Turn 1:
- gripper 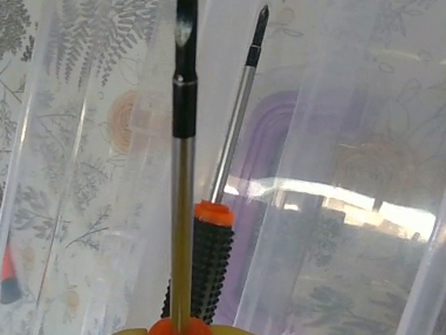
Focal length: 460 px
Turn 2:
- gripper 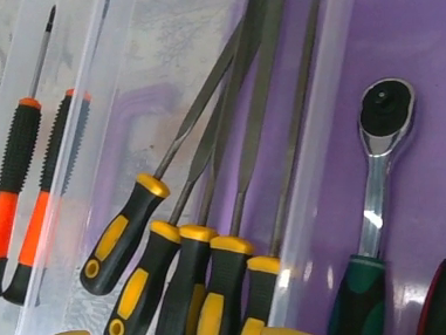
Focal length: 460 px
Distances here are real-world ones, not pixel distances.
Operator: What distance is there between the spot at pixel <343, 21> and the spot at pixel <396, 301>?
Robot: 131mm
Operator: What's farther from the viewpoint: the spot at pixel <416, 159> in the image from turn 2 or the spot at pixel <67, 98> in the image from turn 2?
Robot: the spot at pixel <416, 159> in the image from turn 2
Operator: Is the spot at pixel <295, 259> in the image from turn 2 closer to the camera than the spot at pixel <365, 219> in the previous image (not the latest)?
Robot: yes
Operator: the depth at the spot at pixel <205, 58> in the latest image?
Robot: 313mm
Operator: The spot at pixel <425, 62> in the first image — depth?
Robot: 202mm
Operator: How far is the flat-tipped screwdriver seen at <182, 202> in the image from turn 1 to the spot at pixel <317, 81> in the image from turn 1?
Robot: 171mm
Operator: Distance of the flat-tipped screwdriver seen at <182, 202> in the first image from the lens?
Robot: 69mm
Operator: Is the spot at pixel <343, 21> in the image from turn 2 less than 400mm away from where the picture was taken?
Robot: yes
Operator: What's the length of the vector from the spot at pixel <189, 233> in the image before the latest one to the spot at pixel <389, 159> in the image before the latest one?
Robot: 157mm
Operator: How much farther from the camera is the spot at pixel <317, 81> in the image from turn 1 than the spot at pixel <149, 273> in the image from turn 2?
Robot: 32mm
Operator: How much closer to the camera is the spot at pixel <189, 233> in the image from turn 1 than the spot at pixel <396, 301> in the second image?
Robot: 151mm
